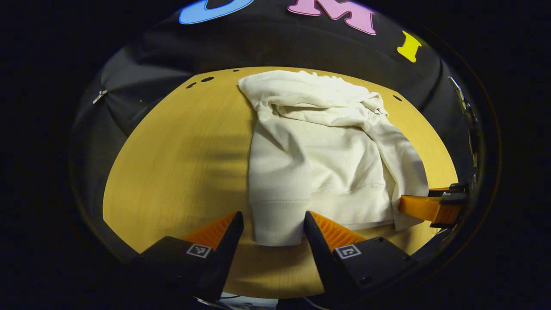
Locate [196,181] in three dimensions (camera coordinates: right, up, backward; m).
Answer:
(-0.108, -0.036, -0.168)

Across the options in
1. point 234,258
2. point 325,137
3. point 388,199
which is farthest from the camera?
point 325,137

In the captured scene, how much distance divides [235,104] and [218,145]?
0.134 meters

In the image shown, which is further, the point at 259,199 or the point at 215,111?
the point at 215,111

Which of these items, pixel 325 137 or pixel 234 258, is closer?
pixel 234 258

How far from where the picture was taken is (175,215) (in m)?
0.136

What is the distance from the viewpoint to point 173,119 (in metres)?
0.262

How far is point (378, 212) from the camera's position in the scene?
125 millimetres

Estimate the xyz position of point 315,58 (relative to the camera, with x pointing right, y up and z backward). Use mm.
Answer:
(163, 453, -395)

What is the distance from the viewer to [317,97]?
21.9 centimetres

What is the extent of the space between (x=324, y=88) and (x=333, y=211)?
11.36 inches

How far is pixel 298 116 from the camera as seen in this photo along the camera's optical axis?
0.227m

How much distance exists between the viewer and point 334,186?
0.506 ft

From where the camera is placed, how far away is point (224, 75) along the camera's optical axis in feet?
1.380

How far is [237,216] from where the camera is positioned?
124 mm

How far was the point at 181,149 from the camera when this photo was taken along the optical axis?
0.203 m

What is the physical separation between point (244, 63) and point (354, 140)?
1.801 feet

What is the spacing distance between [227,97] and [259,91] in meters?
0.115

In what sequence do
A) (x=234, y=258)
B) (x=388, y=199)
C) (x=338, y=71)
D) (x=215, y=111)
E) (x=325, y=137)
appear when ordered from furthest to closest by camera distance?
(x=338, y=71)
(x=215, y=111)
(x=325, y=137)
(x=388, y=199)
(x=234, y=258)

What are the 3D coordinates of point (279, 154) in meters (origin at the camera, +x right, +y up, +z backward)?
(0.006, 0.005, -0.176)

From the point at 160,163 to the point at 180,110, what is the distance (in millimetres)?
196

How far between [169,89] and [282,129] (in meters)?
0.681
